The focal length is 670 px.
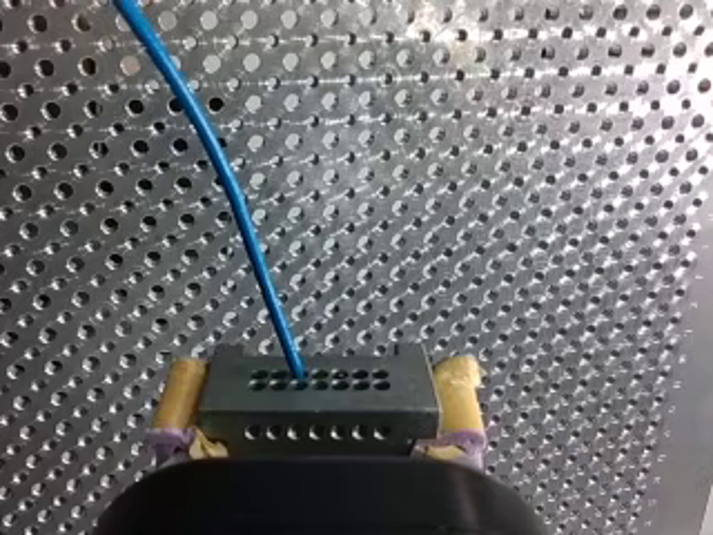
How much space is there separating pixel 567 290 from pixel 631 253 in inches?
1.81

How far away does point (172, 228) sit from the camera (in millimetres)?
357

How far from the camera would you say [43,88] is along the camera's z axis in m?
0.320

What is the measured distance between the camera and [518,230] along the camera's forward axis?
1.339ft

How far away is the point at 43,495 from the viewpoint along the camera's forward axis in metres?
0.391

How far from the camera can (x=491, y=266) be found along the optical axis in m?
0.414

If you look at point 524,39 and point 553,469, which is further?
point 553,469

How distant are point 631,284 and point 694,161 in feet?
0.267

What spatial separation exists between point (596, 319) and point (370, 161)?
0.187m

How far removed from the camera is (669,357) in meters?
0.468

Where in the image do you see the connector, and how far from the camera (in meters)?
[317, 415], 0.113 meters

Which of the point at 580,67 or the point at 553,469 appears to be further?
the point at 553,469

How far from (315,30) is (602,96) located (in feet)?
0.552

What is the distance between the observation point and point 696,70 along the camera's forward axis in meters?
0.400

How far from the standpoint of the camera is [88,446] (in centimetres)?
38.8

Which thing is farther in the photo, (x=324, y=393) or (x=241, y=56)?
(x=241, y=56)

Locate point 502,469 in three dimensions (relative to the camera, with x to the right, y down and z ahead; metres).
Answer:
(0.100, 0.139, 0.467)

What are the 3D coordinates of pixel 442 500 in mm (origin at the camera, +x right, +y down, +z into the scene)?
(10, 27, 77)
